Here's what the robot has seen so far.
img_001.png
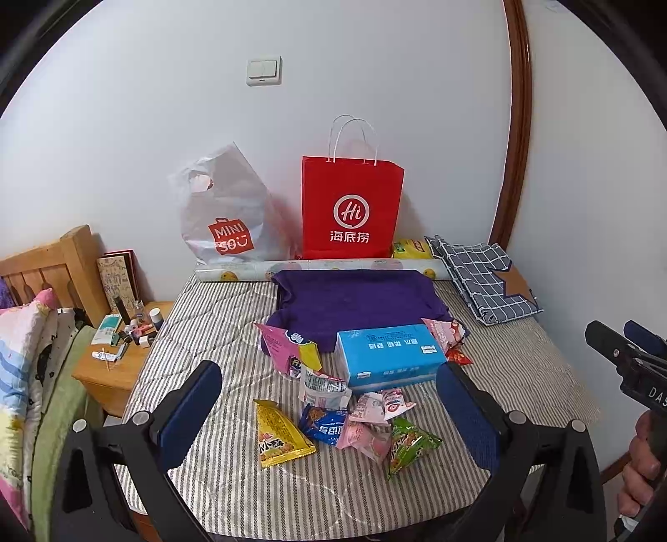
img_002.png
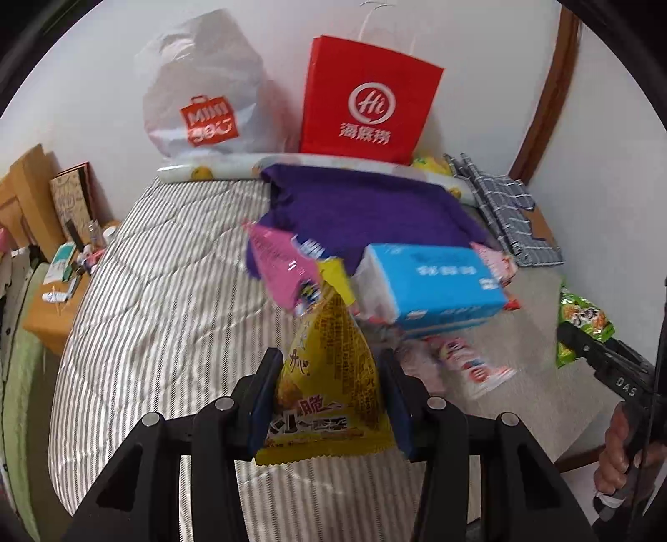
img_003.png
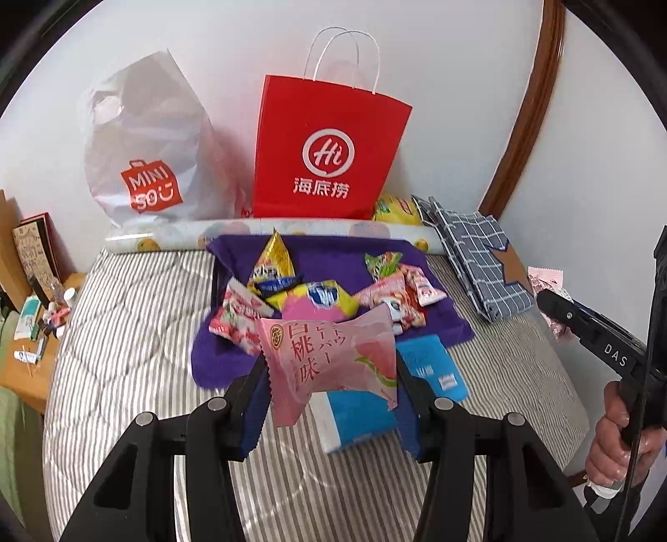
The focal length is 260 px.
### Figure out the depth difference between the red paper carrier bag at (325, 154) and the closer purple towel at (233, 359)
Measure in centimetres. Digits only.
14.3

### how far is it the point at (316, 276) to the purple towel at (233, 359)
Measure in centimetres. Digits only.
19.3

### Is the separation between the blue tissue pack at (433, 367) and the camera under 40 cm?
Yes.

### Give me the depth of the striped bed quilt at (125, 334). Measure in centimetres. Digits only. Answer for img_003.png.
24.6

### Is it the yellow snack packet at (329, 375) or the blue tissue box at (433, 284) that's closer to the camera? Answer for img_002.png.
yellow snack packet

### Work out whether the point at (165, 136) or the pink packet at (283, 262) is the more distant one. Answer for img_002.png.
point at (165, 136)

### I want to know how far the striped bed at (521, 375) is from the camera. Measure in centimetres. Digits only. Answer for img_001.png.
37.9

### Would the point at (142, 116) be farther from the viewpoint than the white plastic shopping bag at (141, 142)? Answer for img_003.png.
No.

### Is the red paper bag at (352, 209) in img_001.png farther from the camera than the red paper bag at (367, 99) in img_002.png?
Yes.

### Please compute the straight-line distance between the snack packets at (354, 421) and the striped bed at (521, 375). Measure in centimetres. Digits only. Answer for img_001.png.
35.2

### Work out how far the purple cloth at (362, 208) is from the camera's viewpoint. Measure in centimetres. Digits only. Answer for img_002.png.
39.4

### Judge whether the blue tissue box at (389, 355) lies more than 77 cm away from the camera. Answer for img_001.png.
No.

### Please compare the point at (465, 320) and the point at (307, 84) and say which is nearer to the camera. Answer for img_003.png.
point at (307, 84)

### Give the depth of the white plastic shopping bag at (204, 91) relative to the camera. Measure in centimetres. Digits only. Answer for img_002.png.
27.0

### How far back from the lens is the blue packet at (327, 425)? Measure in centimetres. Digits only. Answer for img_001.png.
29.7

